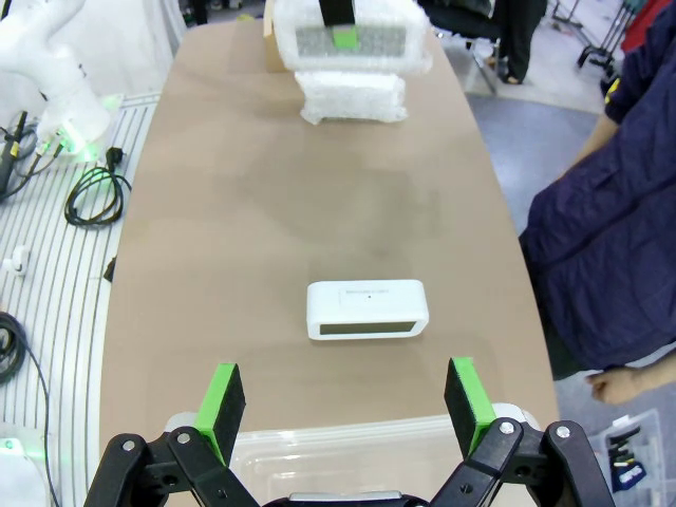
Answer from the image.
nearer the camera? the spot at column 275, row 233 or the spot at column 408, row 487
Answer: the spot at column 408, row 487
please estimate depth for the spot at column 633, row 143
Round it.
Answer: 41cm
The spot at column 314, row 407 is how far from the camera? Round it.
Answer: 43cm
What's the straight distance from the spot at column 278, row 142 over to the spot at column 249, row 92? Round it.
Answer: 15cm
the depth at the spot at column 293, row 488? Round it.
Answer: 38cm
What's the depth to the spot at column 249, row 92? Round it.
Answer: 66cm
